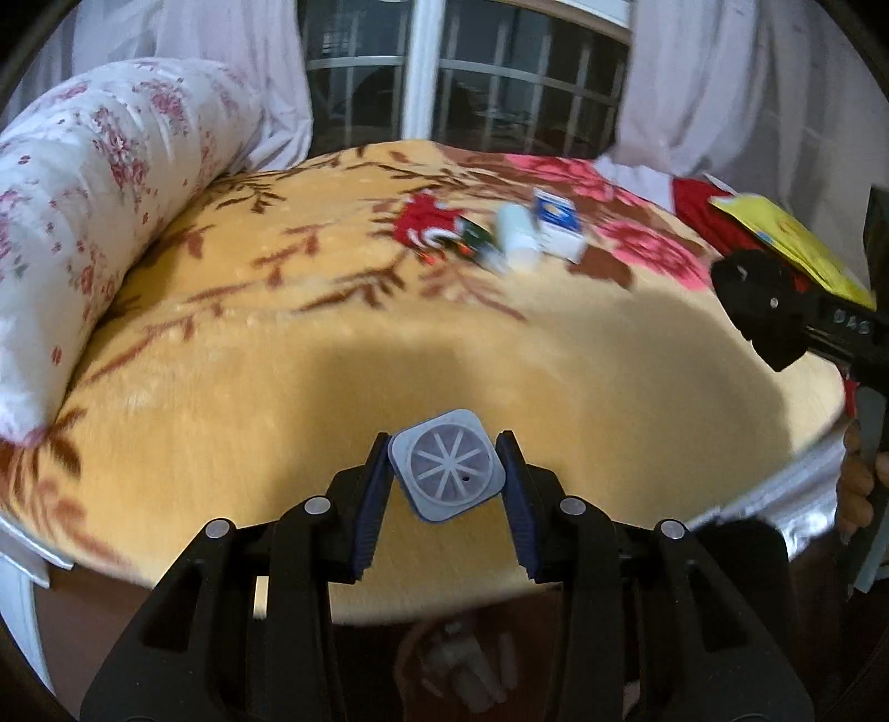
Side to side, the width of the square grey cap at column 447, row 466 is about 0.031m.
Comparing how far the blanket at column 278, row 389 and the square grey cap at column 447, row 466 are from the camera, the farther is the blanket.
